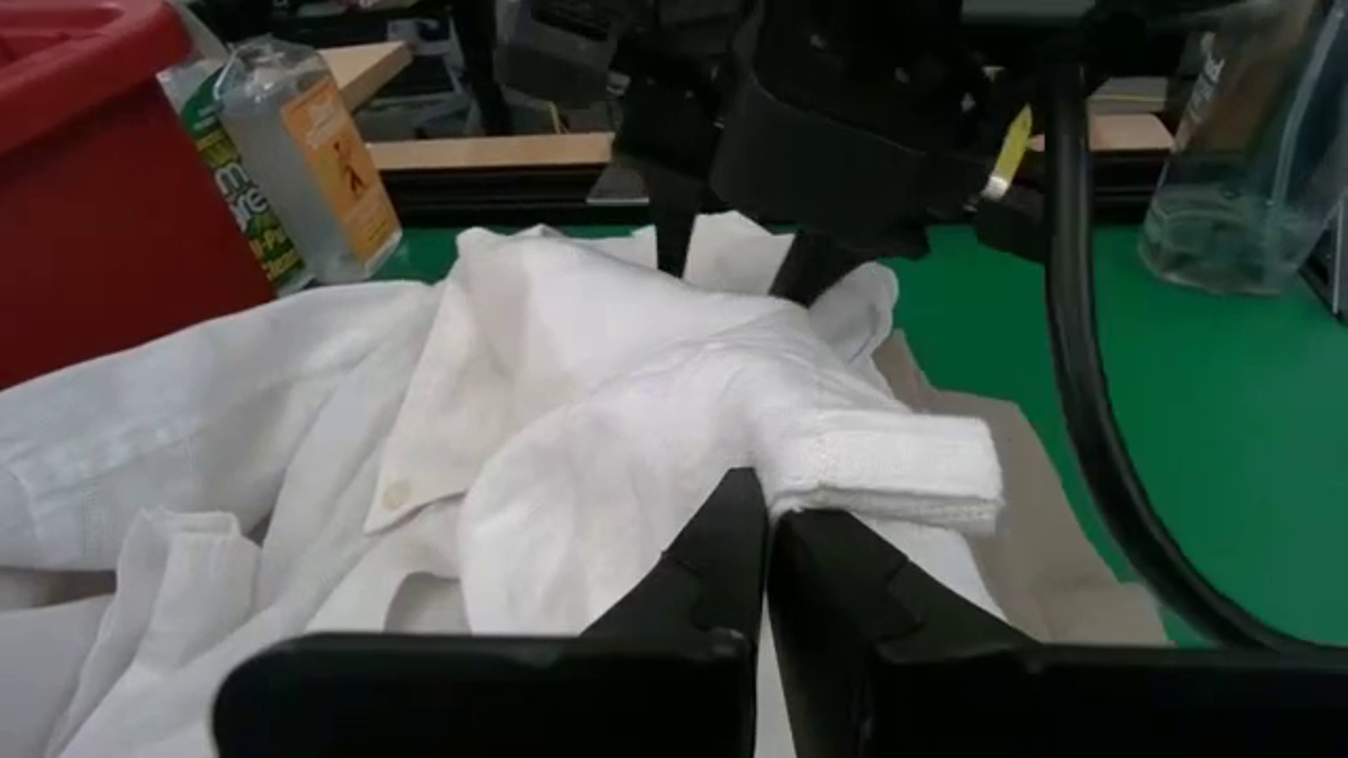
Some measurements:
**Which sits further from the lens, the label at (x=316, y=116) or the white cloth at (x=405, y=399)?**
I'd go with the label.

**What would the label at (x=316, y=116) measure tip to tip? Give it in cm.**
Best guess, 11.4 cm.

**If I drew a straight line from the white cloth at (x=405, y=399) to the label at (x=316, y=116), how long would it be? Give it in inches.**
~11.9 in

